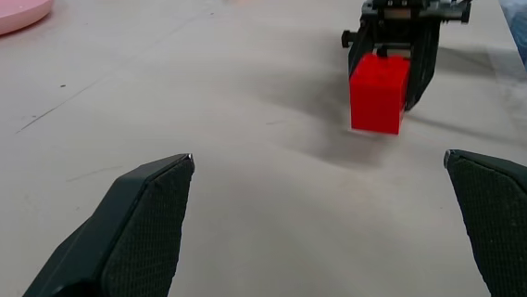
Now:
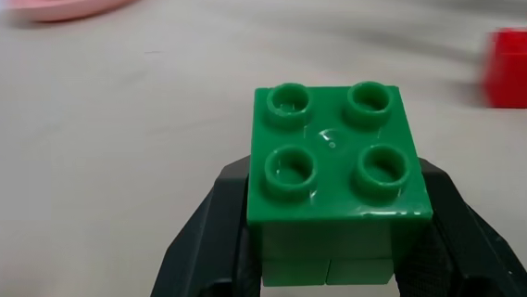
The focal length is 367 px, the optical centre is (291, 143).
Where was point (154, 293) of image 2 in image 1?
on the gripper
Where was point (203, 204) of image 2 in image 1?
on the gripper
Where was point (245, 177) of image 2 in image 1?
on the gripper
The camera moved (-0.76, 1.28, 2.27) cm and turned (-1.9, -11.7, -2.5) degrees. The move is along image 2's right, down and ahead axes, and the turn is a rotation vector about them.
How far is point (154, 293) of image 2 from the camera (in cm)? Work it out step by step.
In image 1: it moves with the camera, so can't triangulate
Estimated depth ~ 5.9 cm
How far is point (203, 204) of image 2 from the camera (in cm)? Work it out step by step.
In image 1: it moves with the camera, so can't triangulate
Estimated depth ~ 7.3 cm
